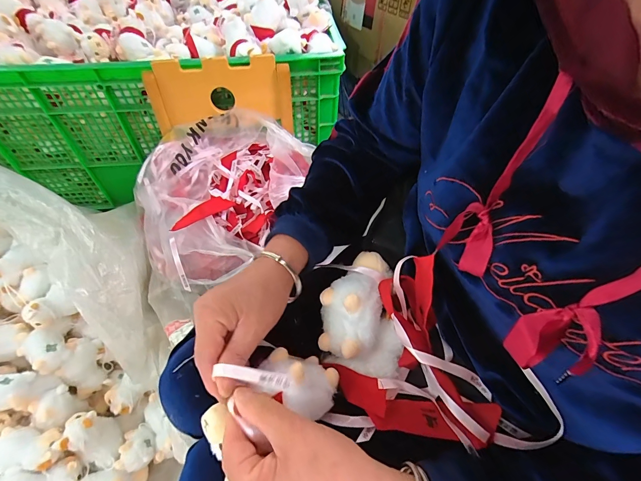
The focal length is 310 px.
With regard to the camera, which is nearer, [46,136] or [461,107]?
[461,107]

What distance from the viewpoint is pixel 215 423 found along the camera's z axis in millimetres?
261

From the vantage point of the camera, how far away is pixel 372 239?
1.328ft

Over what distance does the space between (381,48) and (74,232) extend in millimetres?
889

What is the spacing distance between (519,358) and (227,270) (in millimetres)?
518

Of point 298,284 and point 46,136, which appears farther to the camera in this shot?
point 46,136

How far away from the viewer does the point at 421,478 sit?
0.717 feet

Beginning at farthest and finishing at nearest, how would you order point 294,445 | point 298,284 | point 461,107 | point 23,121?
1. point 23,121
2. point 298,284
3. point 461,107
4. point 294,445

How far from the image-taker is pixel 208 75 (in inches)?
24.18

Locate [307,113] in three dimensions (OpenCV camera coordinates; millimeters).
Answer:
(-31, -308, 759)

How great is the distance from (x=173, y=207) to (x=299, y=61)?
0.394 metres

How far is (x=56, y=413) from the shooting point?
0.567 meters

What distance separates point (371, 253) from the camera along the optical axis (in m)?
0.376

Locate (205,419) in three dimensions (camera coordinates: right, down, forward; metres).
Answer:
(-0.098, 0.152, 0.266)

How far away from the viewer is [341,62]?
2.191 feet

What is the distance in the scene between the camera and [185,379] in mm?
316

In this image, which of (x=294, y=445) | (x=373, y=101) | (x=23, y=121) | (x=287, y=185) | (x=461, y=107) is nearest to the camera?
(x=294, y=445)

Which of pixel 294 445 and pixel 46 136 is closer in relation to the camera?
pixel 294 445

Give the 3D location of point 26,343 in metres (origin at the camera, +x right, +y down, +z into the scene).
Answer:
(-0.550, 0.193, 0.587)

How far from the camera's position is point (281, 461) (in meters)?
0.206

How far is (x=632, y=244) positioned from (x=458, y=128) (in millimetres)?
145

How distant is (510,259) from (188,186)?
628 mm

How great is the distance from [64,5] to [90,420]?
95.6cm
